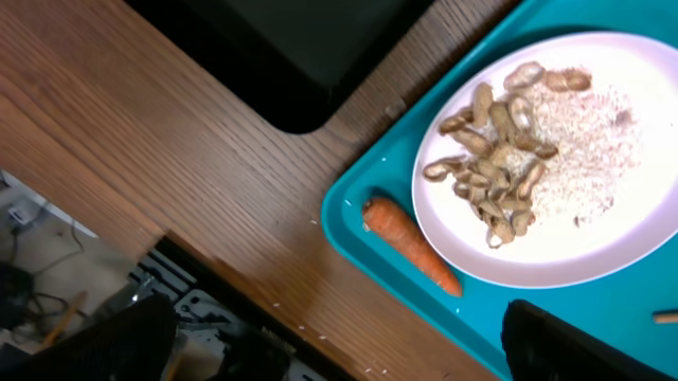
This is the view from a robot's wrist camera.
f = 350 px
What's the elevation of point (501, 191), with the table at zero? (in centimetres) 2.0 cm
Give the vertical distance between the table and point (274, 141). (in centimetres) 0.0 cm
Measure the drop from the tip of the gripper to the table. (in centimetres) 17.7 cm
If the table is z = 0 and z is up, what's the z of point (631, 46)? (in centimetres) 1.7 cm
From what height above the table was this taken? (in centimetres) 24.4 cm
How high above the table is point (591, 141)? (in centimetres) 1.5 cm
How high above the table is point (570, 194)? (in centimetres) 1.7 cm
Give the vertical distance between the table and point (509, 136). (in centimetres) 1.8 cm
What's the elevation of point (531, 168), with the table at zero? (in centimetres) 2.1 cm
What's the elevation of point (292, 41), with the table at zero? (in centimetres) 0.0 cm
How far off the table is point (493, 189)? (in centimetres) 1.9 cm
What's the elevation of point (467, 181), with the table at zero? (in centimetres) 1.8 cm
